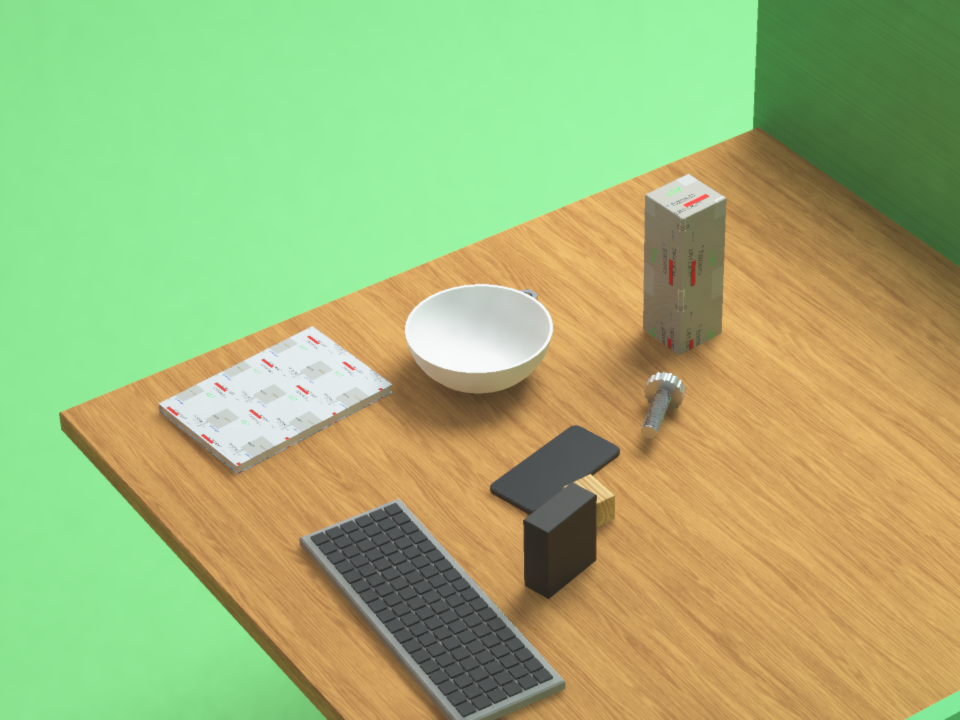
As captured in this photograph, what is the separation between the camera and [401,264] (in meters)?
4.761

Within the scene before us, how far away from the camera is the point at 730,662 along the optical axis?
308.4 cm

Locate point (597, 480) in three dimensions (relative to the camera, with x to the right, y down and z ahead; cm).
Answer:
(13.4, 13.8, 327.7)

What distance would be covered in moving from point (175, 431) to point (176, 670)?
2.210ft

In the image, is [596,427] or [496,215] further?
[496,215]

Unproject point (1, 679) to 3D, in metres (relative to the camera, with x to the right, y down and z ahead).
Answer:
(-0.665, 0.444, 3.990)

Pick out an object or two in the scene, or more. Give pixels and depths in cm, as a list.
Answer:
- phone (554, 468): 333.8 cm
- book (275, 399): 344.6 cm

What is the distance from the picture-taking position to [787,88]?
3832mm

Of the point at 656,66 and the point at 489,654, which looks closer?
the point at 489,654

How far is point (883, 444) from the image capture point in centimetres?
337.2

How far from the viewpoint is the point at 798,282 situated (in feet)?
11.923

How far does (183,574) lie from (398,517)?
966 millimetres

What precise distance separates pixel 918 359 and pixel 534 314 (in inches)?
18.57

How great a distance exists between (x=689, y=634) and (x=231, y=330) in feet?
5.469

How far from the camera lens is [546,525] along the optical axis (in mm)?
3121

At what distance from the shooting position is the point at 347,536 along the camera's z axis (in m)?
3.241

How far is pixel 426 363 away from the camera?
134.52 inches

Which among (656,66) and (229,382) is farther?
(656,66)
